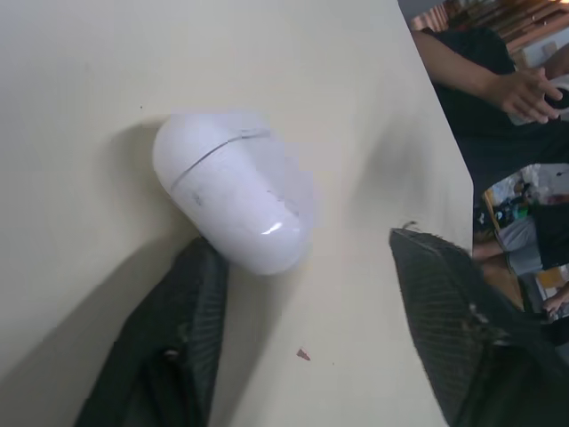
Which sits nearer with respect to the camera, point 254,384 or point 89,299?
point 89,299

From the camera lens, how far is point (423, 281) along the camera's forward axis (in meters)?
0.079

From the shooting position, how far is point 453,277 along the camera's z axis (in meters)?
0.069

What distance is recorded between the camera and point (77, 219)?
71 millimetres

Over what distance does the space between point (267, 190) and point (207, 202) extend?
14mm

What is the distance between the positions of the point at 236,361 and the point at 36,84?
0.078 metres

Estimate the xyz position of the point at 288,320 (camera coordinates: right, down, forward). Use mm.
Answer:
(1, 34, 110)

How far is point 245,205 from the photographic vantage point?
7.4 cm

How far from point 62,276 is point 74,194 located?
1.7cm

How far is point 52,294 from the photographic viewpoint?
0.066m

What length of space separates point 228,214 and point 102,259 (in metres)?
0.029

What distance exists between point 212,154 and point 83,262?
34 mm

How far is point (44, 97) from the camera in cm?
7.1

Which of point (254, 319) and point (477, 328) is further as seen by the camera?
point (254, 319)

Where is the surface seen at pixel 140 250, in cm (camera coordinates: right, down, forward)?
(-3.4, 0.9, 8.0)

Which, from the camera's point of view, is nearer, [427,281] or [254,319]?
[427,281]

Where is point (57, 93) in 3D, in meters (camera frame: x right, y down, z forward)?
(-0.049, -0.025, 0.073)

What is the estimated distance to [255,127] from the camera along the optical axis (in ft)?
0.285

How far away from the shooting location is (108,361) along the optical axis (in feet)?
0.194

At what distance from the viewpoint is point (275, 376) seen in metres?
0.099
